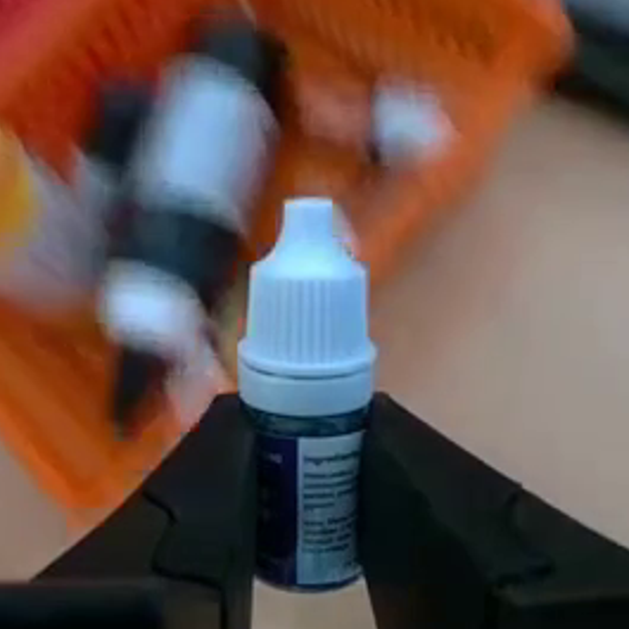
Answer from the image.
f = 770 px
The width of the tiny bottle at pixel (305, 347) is 16 mm.
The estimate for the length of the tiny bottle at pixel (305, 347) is 48 mm.
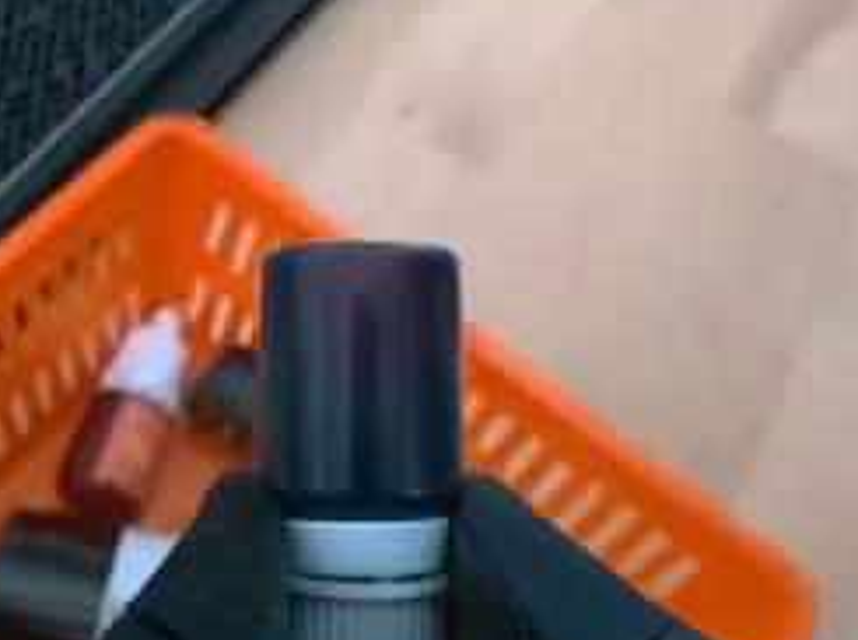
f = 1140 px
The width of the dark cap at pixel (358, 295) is 17 mm.
